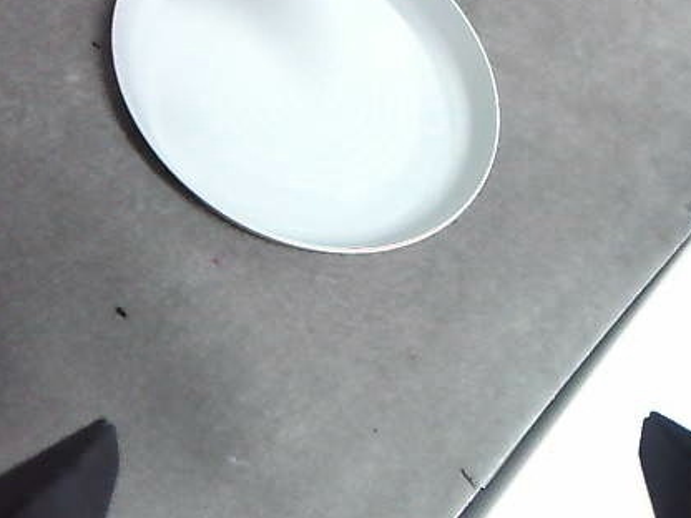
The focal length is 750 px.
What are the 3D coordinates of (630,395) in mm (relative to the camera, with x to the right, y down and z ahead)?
(142, 68, 370)

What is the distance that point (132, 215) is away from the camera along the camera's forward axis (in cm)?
31.4

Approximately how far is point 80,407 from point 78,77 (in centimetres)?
14.1

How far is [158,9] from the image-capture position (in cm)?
34.6

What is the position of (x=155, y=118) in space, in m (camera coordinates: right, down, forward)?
(-0.081, -0.060, 0.327)

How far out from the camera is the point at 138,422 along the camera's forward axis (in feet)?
0.940

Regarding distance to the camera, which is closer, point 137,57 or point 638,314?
point 137,57

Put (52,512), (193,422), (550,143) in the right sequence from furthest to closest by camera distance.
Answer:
(550,143), (193,422), (52,512)

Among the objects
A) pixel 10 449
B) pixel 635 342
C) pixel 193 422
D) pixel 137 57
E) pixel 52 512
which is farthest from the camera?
pixel 635 342

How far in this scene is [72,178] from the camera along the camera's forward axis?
0.311 meters

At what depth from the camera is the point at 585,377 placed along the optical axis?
365 mm

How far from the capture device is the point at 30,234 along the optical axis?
0.298 meters

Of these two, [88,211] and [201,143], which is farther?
[201,143]

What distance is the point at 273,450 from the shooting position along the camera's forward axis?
30.0 cm

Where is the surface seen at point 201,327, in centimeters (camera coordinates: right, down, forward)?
(-5.8, 2.8, 30.8)

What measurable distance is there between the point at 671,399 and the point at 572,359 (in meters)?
0.061

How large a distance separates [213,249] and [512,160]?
17.1 cm

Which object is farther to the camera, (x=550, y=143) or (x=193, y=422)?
(x=550, y=143)

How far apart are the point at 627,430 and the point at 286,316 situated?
177 mm

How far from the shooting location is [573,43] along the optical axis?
17.63 inches

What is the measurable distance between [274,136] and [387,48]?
0.087 metres

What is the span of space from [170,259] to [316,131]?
0.094 metres

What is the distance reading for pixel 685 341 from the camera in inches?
15.54
